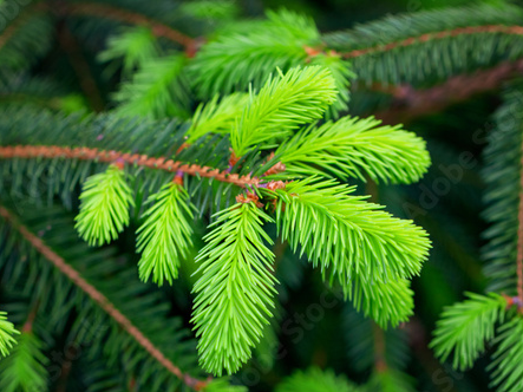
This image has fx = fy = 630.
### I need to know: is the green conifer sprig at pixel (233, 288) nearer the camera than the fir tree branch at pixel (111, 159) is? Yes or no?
Yes

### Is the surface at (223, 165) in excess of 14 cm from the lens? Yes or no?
Yes

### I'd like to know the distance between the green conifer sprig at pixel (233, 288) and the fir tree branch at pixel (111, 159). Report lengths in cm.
8.1 cm

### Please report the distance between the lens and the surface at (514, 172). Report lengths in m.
0.285 m

